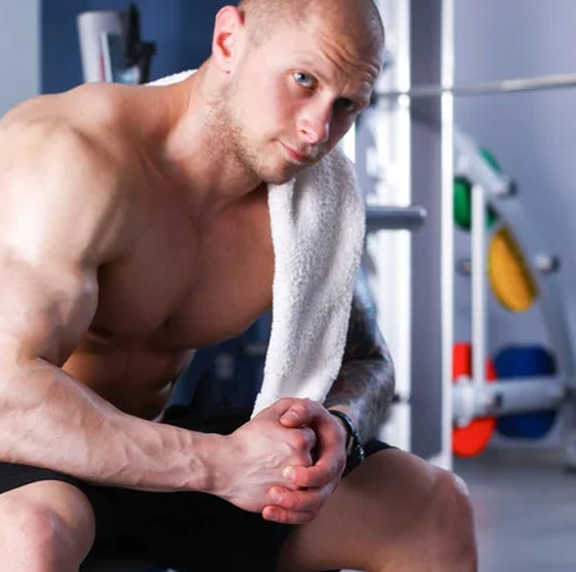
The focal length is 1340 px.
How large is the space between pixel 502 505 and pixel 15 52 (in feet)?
8.66

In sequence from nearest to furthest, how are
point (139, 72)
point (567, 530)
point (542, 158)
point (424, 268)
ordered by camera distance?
point (139, 72) < point (567, 530) < point (424, 268) < point (542, 158)

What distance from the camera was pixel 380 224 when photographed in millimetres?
2416

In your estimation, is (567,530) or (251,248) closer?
(251,248)

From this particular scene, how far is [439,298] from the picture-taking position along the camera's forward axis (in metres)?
4.15

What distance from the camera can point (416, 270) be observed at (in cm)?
415

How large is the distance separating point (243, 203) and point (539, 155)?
3.76 metres

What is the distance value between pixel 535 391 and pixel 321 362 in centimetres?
324

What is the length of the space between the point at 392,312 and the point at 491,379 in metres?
0.92

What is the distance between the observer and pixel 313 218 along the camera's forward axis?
4.86 ft

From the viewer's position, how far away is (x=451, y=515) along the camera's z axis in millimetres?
1430

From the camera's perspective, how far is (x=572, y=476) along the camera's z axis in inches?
183

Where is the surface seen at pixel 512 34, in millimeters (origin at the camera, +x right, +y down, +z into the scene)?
(853, -954, 5145)

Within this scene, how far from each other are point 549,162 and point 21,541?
417cm

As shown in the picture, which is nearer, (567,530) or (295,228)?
(295,228)

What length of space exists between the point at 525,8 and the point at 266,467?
13.6 ft

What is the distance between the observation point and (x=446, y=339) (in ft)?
13.7

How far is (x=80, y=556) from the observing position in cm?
120

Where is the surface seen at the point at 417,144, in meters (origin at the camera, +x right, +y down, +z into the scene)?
(0.40, -0.44, 4.21)

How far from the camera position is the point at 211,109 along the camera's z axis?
1411 mm

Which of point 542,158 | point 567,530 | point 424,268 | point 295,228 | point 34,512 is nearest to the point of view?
point 34,512

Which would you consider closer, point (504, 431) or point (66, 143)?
point (66, 143)

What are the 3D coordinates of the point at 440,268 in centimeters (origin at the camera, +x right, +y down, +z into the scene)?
(47, -6, 417)
